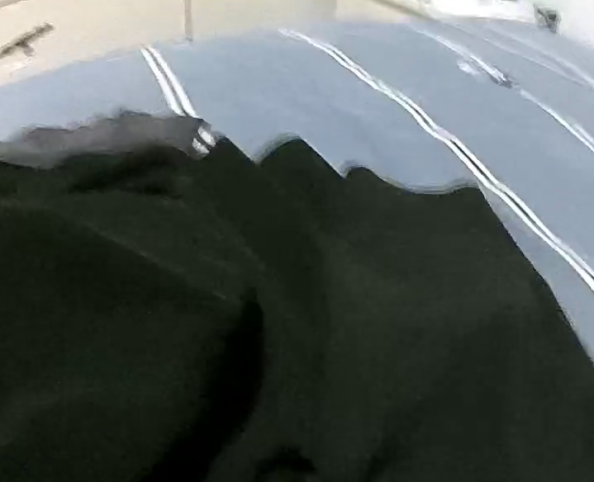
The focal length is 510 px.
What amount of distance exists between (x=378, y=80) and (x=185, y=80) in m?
0.177

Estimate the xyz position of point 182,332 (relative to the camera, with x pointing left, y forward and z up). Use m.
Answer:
(0.036, 0.156, -0.028)

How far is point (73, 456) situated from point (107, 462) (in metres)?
0.010

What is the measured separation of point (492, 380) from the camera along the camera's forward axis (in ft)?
0.490

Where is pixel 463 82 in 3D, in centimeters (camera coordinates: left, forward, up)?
(-15.9, 47.2, 16.4)

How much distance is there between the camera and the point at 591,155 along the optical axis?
37.4 cm

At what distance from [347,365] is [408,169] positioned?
0.205 metres

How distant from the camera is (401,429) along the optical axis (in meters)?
0.135

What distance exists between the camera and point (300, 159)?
28.8cm

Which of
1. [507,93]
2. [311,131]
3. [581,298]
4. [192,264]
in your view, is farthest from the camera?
[507,93]

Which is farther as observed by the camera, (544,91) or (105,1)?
(105,1)

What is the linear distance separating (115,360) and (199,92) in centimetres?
32.7

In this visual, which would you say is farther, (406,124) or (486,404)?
(406,124)

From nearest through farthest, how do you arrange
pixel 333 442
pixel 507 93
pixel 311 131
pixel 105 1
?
1. pixel 333 442
2. pixel 311 131
3. pixel 507 93
4. pixel 105 1

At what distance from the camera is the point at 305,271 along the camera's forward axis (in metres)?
0.200

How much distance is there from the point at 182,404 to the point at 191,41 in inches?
20.10

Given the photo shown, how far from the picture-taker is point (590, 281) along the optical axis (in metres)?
0.252

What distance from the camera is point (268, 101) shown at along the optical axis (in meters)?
0.411

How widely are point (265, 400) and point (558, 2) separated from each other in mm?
977

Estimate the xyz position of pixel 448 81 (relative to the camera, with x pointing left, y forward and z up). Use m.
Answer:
(-0.142, 0.467, 0.162)

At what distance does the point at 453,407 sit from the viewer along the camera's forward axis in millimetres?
143

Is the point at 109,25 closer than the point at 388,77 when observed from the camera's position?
No

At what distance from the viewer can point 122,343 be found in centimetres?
15.3
